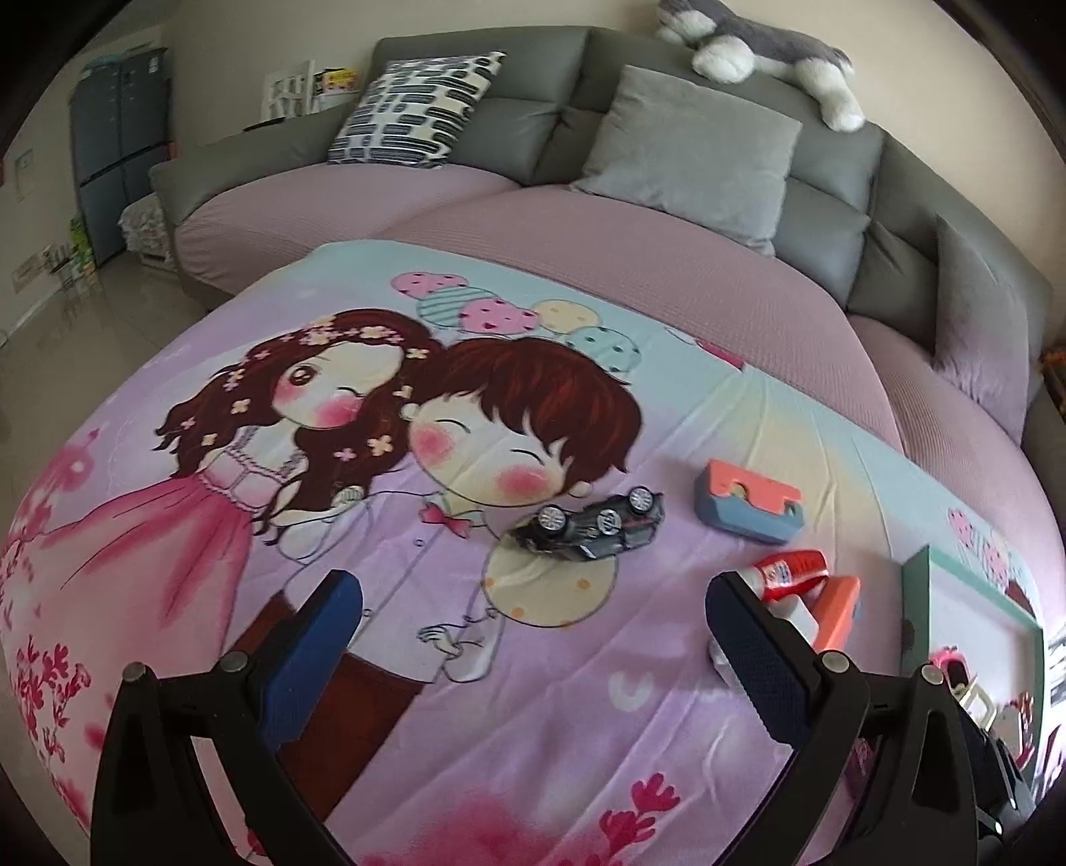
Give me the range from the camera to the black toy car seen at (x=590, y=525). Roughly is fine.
18cm from the camera.

